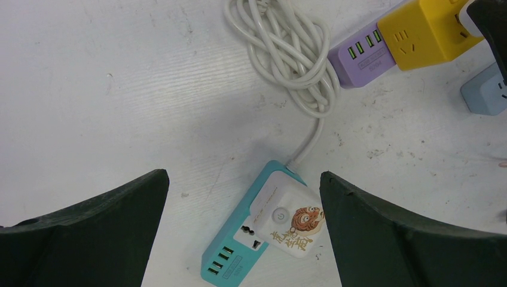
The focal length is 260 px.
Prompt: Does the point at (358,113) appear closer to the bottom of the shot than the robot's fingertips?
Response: No

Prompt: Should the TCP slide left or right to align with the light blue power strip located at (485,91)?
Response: Right

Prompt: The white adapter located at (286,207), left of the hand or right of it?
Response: Right

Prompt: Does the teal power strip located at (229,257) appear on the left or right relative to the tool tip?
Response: Left

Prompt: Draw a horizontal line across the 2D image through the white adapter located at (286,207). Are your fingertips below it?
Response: No

